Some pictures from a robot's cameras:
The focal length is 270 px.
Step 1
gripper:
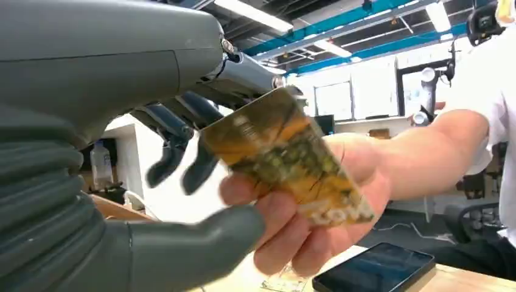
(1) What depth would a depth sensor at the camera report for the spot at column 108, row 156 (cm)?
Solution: From the viewpoint of this photo, the spot at column 108, row 156 is 96.3 centimetres away.
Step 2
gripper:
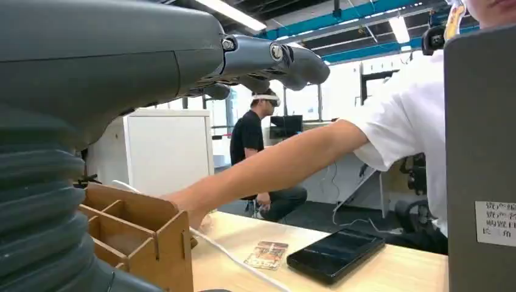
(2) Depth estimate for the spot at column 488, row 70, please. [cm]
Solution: The distance from the camera to the spot at column 488, row 70 is 13.6 centimetres.
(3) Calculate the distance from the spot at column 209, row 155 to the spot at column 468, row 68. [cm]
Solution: A string stretched from the spot at column 209, row 155 to the spot at column 468, row 68 would measure 51.6 centimetres.
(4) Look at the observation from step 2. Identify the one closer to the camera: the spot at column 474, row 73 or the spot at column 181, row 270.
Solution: Of the spot at column 474, row 73 and the spot at column 181, row 270, the lower depth value goes to the spot at column 474, row 73.
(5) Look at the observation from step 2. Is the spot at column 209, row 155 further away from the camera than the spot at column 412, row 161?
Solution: Nope
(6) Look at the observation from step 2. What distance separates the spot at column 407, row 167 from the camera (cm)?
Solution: The camera is separated from the spot at column 407, row 167 by 162.8 centimetres.
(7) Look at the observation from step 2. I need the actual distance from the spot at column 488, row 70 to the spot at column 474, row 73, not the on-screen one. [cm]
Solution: The spot at column 474, row 73 lies at a distance from the spot at column 488, row 70 of about 0.6 centimetres.
